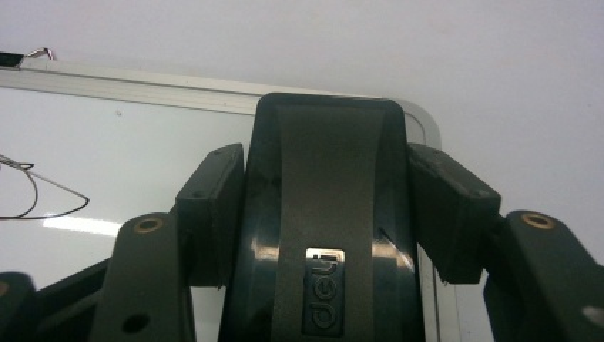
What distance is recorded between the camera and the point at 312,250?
7.4cm

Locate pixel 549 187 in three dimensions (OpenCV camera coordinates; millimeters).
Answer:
(112, 8, 139)

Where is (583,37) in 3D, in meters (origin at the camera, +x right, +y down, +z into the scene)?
(0.173, -0.082, 0.189)

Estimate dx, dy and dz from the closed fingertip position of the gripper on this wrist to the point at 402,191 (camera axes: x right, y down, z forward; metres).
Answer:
(0.018, -0.001, -0.030)

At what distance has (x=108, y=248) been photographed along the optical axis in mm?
111

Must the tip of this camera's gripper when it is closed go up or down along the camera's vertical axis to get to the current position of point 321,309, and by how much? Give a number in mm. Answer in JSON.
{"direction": "down", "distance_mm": 24}

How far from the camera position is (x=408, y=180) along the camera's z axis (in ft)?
0.28

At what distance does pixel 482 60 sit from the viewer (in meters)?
0.18

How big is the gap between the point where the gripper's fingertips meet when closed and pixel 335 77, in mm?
77

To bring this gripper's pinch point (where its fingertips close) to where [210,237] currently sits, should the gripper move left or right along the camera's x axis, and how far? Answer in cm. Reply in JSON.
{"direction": "left", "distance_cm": 2.9}

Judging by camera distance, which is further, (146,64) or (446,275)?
(146,64)

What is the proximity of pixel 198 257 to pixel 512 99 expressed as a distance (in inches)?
6.81

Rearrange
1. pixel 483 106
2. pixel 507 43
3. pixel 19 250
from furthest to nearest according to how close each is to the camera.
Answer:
1. pixel 507 43
2. pixel 483 106
3. pixel 19 250

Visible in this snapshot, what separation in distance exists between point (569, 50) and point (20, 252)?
287 millimetres

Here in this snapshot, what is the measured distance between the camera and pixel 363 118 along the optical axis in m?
0.09

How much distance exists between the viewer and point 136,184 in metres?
0.12

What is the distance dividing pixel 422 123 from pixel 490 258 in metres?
0.08

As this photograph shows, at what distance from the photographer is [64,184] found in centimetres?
12.1

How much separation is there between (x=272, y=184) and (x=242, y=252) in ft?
0.06

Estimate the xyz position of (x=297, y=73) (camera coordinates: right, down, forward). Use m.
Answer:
(-0.002, -0.052, 0.164)

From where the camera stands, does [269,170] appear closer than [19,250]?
Yes

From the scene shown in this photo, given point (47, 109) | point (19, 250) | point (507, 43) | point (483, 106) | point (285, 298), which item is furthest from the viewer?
point (507, 43)

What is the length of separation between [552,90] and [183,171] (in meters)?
0.19

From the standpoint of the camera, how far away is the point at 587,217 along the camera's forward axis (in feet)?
0.43

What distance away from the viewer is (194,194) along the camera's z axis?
0.229 ft

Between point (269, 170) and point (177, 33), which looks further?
point (177, 33)

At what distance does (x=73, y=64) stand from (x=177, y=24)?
60 mm
